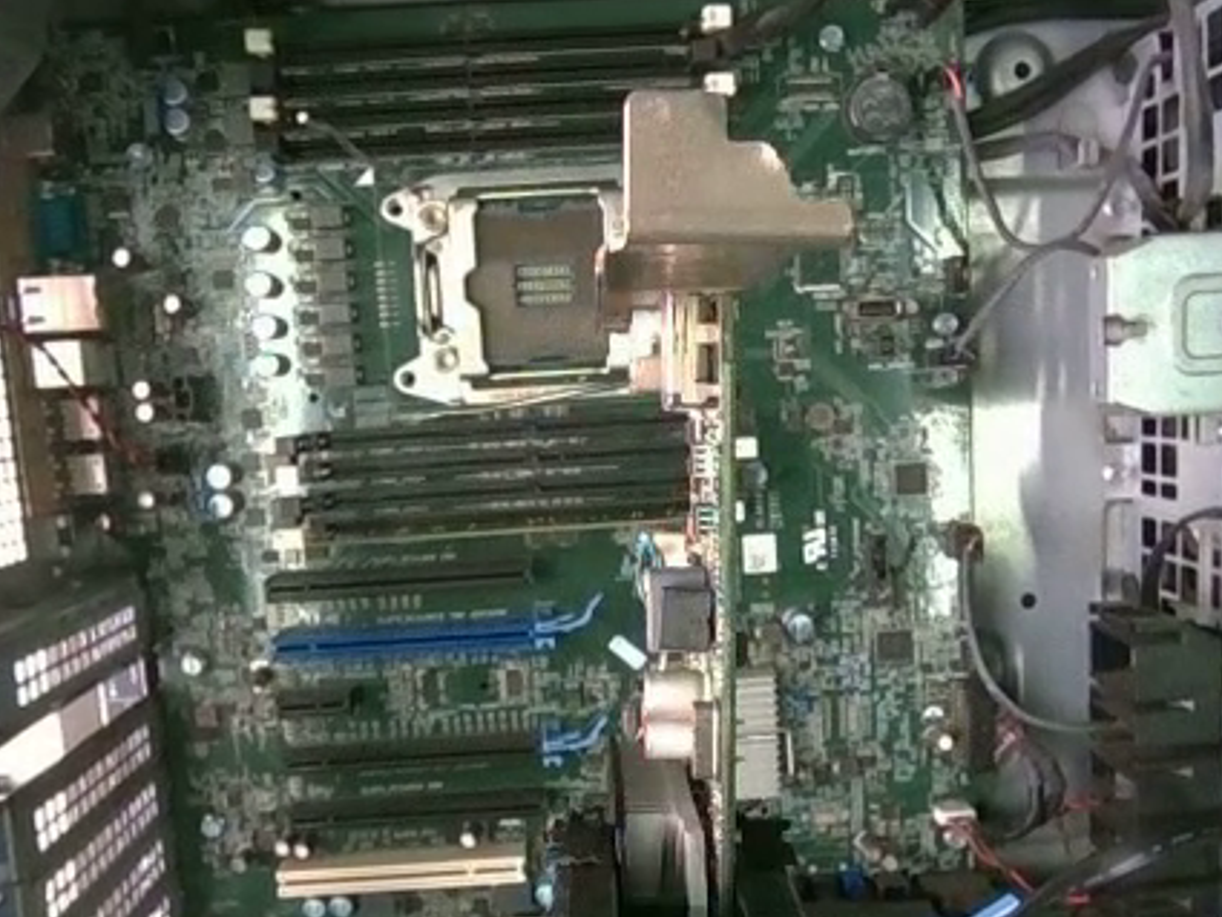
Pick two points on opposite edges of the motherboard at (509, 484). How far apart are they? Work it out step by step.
True span ≈ 29.9 cm
Edge pixels: (78, 502), (966, 465)
Span in pixels = √((966 - 78)² + (502 - 465)²) = 889 px
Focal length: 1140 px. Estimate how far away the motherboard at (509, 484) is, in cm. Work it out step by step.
Distance from the camera = focal length · true span / span in pixels = 1140 · 29.9 / 889 = 38.3 cm
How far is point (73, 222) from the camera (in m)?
0.366
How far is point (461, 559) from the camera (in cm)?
38.6
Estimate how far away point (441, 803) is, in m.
0.395
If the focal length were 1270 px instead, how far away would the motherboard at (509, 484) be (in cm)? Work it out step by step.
Distance from the camera = focal length · true span / span in pixels = 1270 · 29.9 / 889 = 42.7 cm
